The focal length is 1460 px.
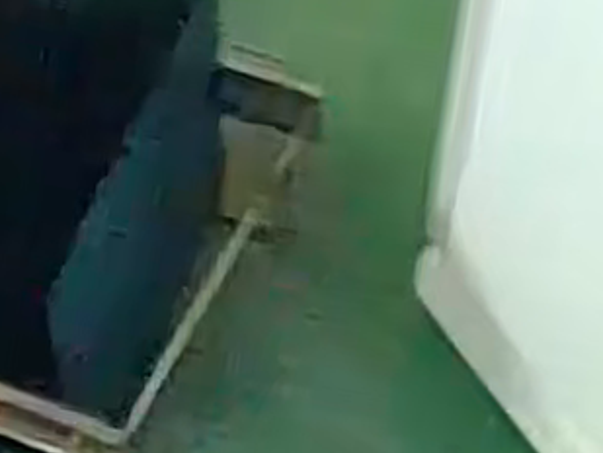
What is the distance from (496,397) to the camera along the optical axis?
1834mm

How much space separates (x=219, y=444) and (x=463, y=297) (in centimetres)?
36.0

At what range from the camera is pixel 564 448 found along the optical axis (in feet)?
5.882

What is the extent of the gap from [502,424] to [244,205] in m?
0.426

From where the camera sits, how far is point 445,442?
1.789 meters

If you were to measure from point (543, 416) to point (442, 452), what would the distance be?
5.18 inches

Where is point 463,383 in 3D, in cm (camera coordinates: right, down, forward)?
(20.5, 20.0, 187.7)

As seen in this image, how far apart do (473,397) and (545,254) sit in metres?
0.245

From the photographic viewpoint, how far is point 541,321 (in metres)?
1.754

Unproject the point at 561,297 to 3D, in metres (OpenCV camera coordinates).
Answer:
(0.297, 0.083, 1.717)

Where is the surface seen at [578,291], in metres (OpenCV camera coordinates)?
(0.314, 0.075, 1.702)

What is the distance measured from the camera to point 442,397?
1856 millimetres

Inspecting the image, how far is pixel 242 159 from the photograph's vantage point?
1.893 m

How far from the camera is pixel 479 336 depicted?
6.056ft

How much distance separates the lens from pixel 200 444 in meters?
1.777

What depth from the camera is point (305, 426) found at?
1.810 meters
